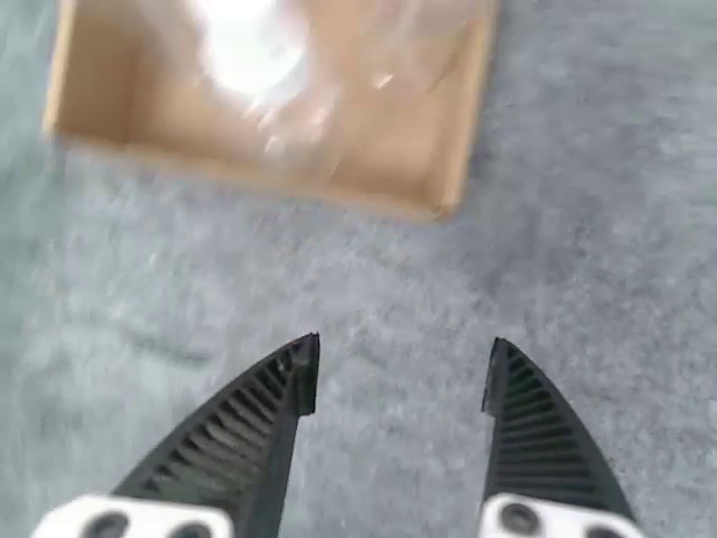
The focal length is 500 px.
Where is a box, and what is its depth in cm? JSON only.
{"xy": [454, 168], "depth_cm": 18.7}
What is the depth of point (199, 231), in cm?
23.6
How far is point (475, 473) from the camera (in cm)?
23.8
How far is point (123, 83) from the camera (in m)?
0.23
